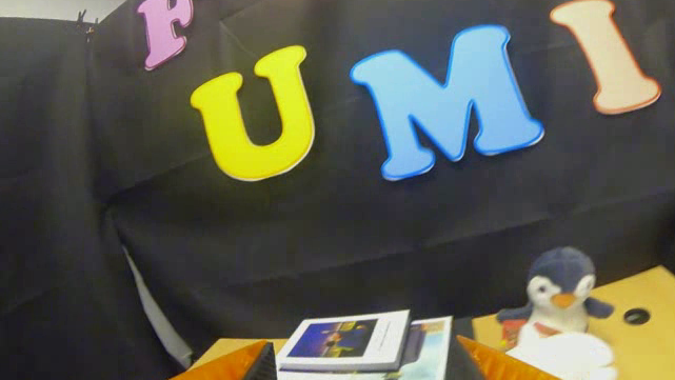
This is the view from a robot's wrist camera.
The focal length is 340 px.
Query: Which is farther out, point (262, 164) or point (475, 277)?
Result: point (262, 164)
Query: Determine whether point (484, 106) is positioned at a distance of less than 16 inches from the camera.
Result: nope
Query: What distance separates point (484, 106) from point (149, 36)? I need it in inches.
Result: approx. 40.5 inches
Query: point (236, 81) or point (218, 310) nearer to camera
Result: point (236, 81)
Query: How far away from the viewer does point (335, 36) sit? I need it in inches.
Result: approx. 28.1 inches
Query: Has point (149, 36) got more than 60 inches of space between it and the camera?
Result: nope
